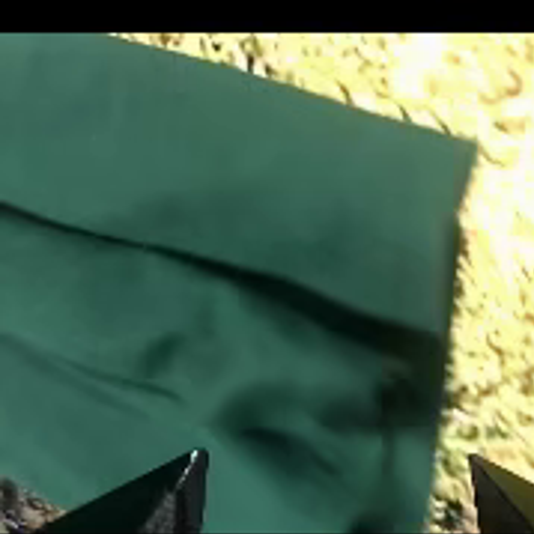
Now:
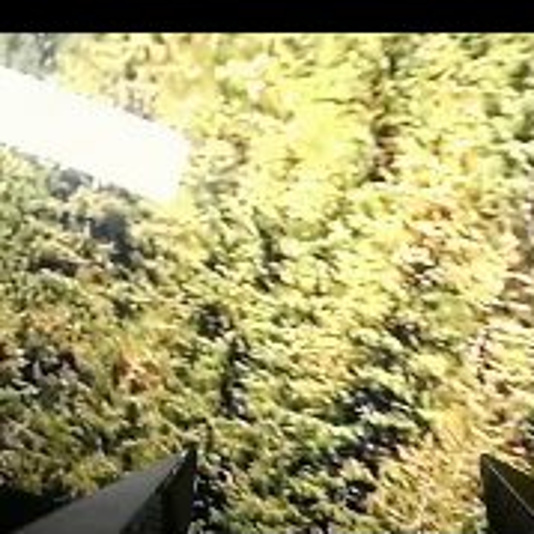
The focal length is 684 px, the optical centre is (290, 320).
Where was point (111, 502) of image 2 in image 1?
on the gripper
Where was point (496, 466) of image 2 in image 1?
on the gripper
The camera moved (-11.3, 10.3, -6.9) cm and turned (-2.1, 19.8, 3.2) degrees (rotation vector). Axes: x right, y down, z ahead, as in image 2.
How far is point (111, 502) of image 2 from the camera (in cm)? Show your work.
Match in image 1: it moves with the camera, so can't triangulate
Estimated depth: about 14.9 cm
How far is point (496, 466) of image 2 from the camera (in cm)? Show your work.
Match in image 1: it moves with the camera, so can't triangulate
Estimated depth: about 17.8 cm
